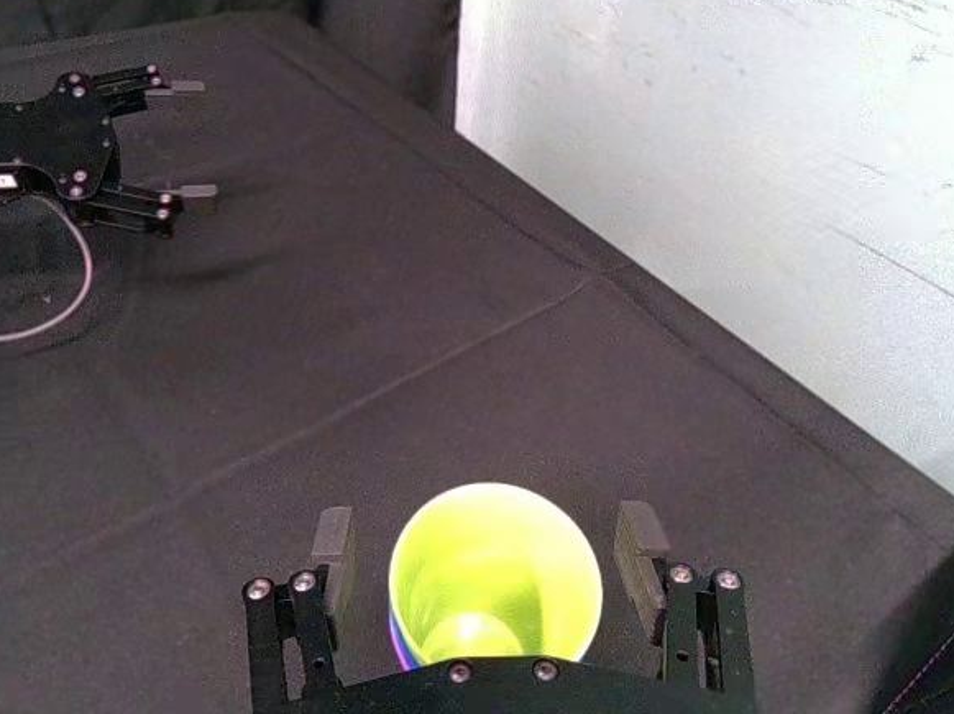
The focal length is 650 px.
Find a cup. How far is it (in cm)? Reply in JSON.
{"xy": [491, 575], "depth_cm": 23.7}
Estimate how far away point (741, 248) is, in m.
0.693
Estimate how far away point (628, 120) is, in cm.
76.2
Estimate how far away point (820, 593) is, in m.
0.303
